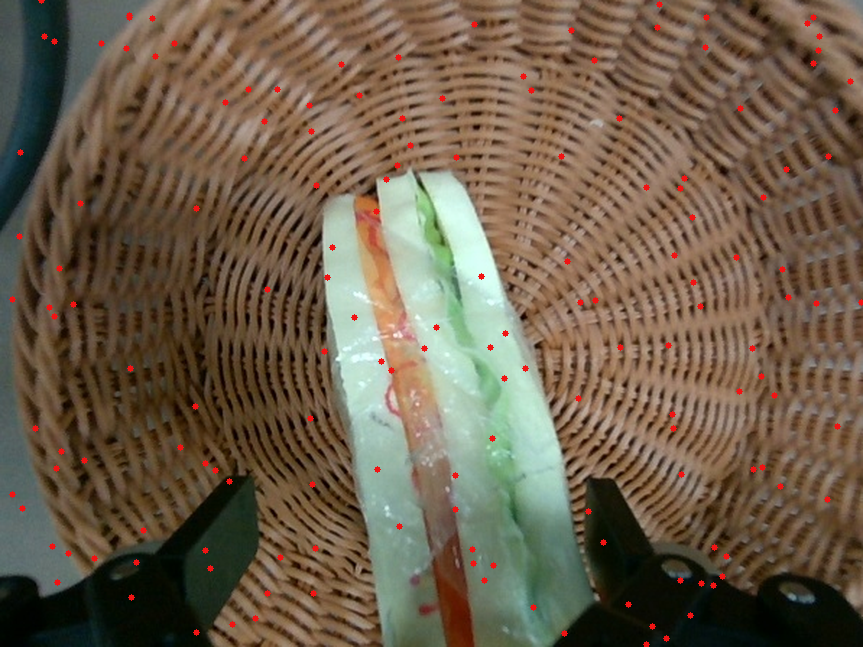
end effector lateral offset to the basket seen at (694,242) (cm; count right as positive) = +9.6
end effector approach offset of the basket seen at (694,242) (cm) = 5.2
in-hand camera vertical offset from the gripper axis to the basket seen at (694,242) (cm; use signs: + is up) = +6.8
